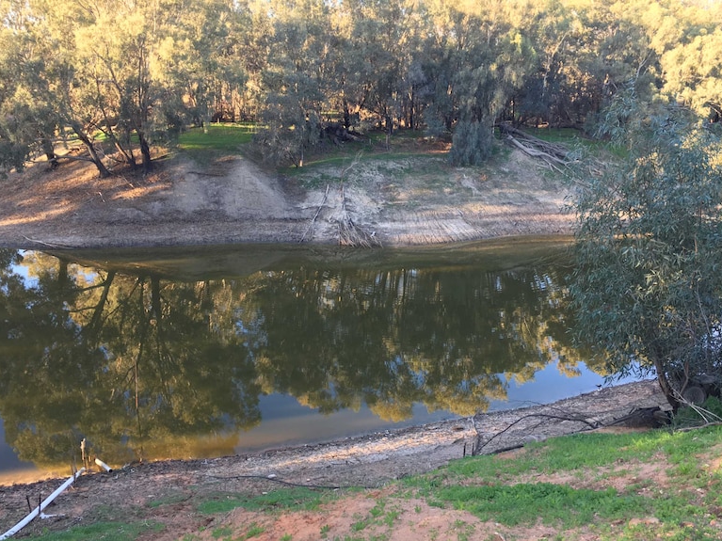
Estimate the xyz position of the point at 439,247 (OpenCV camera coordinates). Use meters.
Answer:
(4.98, -1.44, 34.77)

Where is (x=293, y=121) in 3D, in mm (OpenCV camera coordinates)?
(-4682, -10287, 37828)

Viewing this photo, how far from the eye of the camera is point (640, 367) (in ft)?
41.0

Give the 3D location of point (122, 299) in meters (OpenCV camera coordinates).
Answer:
(-10.83, 1.33, 24.96)

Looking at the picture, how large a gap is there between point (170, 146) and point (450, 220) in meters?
20.3

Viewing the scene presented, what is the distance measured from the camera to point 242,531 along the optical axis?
882 centimetres

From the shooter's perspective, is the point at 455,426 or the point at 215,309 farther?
the point at 215,309

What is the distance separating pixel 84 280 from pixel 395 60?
27113mm

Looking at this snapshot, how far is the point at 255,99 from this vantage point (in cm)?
3629

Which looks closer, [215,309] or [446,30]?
[215,309]

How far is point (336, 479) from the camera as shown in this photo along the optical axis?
462 inches

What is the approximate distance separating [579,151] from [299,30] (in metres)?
29.1

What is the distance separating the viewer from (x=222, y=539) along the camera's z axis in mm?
8623

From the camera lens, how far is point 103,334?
69.1ft

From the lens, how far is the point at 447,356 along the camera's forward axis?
19393 mm

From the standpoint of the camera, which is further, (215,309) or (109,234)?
(109,234)

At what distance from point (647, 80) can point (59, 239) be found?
46656 millimetres

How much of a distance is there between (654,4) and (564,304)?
38.6 meters

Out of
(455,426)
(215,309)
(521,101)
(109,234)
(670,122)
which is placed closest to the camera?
(670,122)

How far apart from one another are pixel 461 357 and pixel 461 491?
10.3m

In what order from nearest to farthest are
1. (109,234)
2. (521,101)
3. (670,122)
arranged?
(670,122) → (109,234) → (521,101)

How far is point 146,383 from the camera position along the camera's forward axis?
56.6 feet

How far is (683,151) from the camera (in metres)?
10.9
